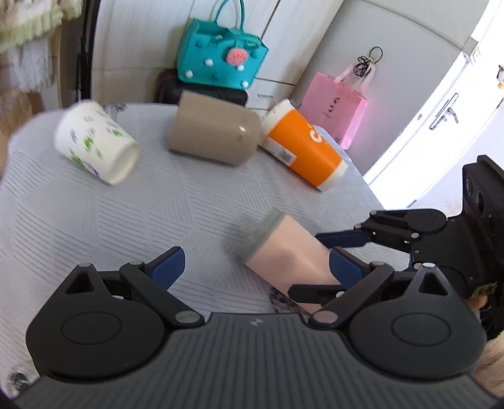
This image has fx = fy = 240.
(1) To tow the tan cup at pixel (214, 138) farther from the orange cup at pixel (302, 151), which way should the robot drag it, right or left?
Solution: left
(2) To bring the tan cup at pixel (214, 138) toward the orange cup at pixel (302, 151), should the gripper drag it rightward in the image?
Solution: yes
